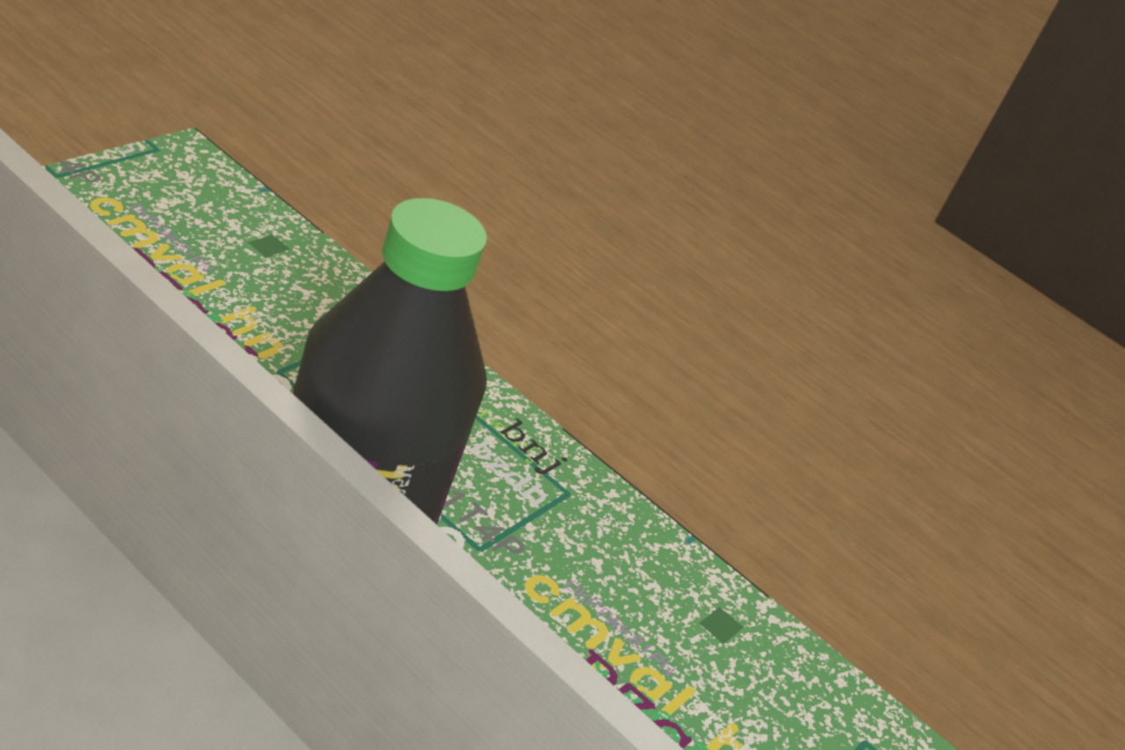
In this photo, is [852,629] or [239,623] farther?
[852,629]

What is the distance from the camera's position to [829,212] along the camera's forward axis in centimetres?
279.8

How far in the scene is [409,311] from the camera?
0.45 m

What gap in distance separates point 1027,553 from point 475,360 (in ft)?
6.10

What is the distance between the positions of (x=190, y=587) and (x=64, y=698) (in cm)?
5.6

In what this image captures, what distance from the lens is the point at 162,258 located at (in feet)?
2.24

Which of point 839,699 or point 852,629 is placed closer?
point 839,699

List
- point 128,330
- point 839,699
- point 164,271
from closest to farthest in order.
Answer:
point 128,330 < point 839,699 < point 164,271

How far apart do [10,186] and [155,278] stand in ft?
0.23

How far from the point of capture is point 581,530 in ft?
2.07

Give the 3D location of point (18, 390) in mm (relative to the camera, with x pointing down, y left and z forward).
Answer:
(6, 206, 549)

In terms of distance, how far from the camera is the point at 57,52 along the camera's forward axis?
94.10 inches

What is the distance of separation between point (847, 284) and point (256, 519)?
2230mm

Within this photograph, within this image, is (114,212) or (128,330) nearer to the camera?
(128,330)

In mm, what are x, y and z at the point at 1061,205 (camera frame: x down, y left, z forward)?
(-320, -940, 2726)

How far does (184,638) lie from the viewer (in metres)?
0.52

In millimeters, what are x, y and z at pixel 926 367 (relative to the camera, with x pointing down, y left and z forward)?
(-13, -623, 2474)

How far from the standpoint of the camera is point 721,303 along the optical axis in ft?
7.97

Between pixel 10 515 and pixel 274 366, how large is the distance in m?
0.15

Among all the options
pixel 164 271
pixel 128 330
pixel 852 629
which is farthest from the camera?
pixel 852 629

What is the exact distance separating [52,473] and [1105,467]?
2157 millimetres

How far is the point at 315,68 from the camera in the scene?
2612 mm

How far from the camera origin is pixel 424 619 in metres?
0.43
